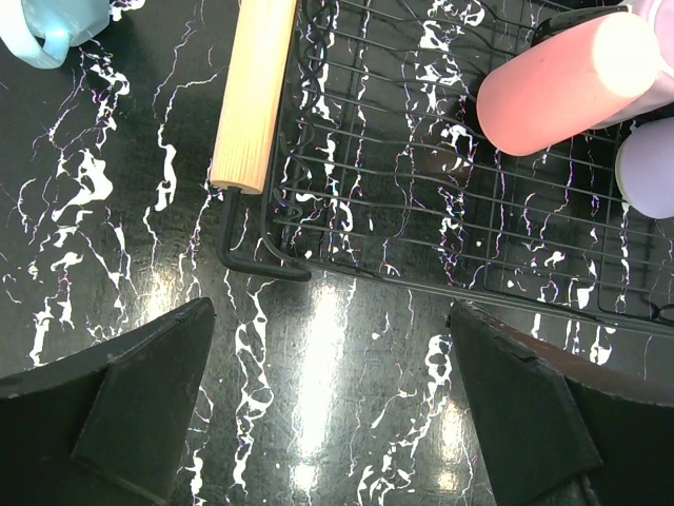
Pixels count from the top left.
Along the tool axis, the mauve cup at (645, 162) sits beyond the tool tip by 8.0 inches.
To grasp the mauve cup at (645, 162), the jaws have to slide right.
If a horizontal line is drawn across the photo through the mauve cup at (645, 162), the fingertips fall below it.
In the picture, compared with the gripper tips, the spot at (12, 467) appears lower.
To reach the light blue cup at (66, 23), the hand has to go left.
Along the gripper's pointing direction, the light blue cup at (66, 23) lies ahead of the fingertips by 8.1 inches.
